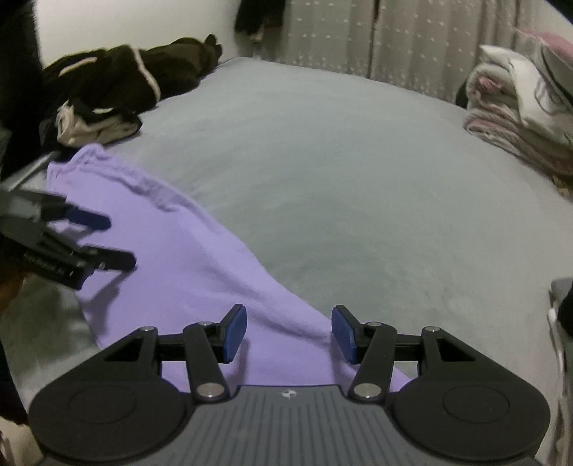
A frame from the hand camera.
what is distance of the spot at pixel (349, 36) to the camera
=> 69.1in.
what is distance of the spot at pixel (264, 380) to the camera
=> 6.1in.
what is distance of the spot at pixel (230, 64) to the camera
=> 52.7in.
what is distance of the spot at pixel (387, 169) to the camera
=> 14.7in.
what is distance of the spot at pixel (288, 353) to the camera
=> 6.6in.
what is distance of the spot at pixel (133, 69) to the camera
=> 21.1in.
